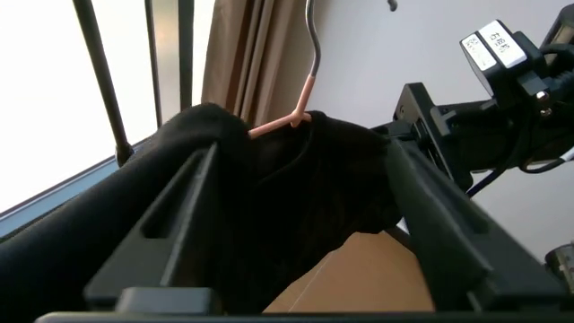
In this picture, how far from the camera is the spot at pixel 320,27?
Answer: In camera coordinates, the spot at pixel 320,27 has a depth of 119.9 cm.
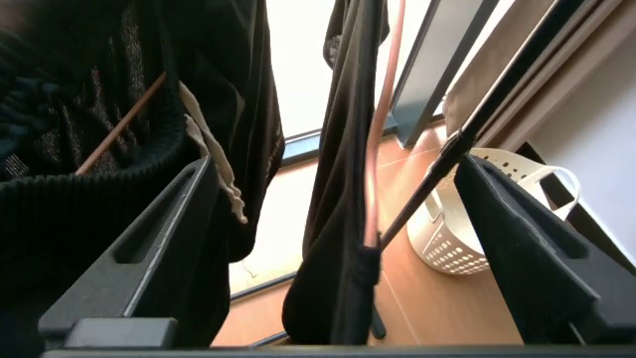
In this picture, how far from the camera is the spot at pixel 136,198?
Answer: In camera coordinates, the spot at pixel 136,198 has a depth of 16.8 cm.
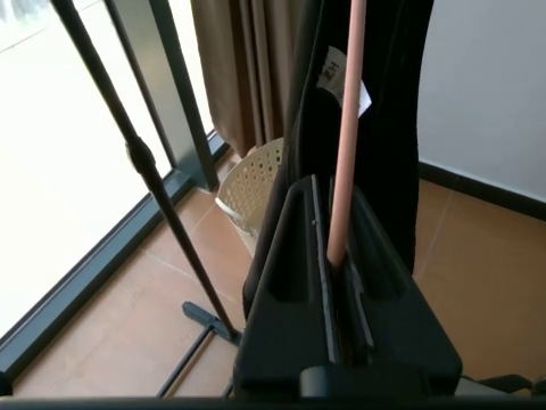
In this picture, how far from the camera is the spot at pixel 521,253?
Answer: In camera coordinates, the spot at pixel 521,253 has a depth of 126.6 cm.
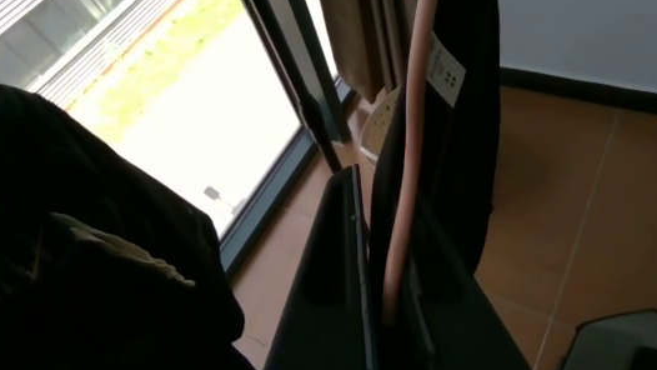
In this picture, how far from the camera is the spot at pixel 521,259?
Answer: In camera coordinates, the spot at pixel 521,259 has a depth of 120.4 cm.
